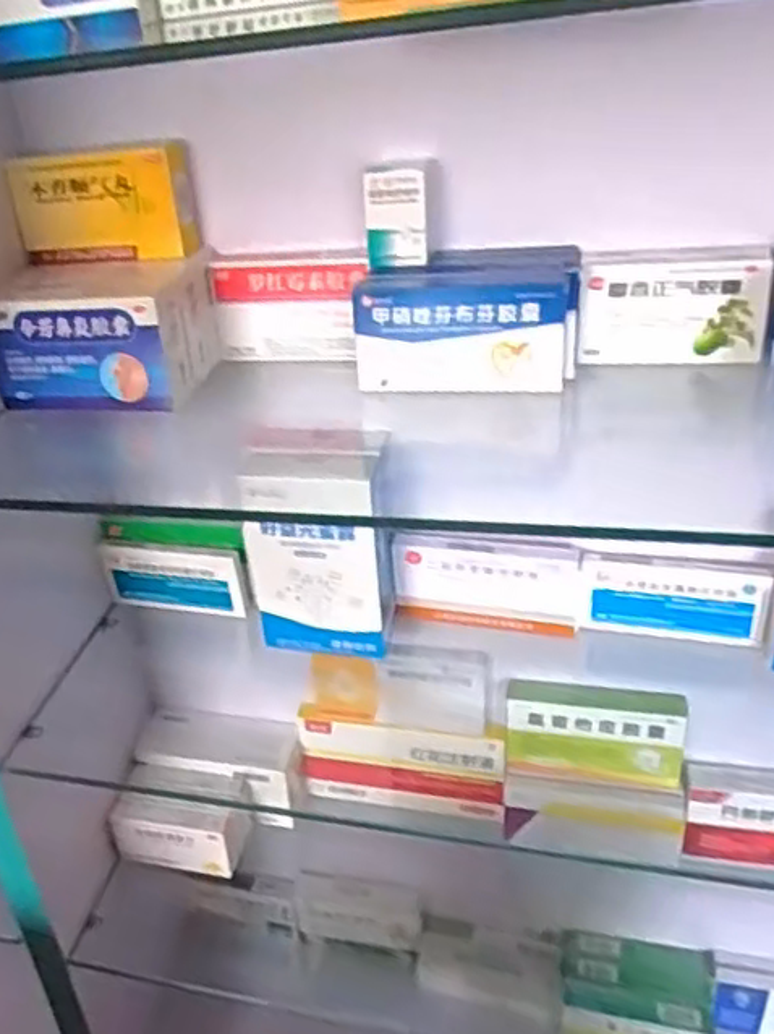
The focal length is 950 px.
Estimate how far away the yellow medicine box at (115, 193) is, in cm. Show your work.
Endpoints: (15, 220), (196, 198)
Physical span: about 13.0 cm
Span in the image = sqrt((196 - 15)^2 + (220 - 198)^2) = 182 px
Distance = focal length * physical span / span in the image = 950 * 13.0 / 182 = 67.9 cm
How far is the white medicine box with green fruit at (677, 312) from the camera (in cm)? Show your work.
Endpoints: (580, 308), (769, 304)
Physical span: about 11.9 cm
Span in the image = sqrt((769 - 580)^2 + (308 - 304)^2) = 189 px
Distance = focal length * physical span / span in the image = 950 * 11.9 / 189 = 59.8 cm
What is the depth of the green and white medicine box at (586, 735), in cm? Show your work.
Endpoints: (505, 725), (686, 743)
Physical span: about 15.3 cm
Span in the image = sqrt((686 - 505)^2 + (743 - 725)^2) = 182 px
Distance = focal length * physical span / span in the image = 950 * 15.3 / 182 = 79.9 cm
